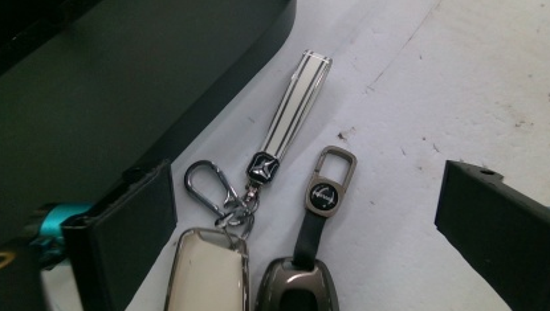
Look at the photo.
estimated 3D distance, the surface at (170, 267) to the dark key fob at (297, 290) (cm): 7
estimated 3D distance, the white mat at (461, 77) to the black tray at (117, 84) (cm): 23
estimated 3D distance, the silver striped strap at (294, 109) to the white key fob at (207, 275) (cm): 11
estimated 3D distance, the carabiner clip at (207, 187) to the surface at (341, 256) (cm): 8
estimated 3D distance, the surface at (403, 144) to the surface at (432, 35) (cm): 9
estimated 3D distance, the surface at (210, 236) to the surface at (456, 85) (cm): 19
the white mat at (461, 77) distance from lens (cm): 19
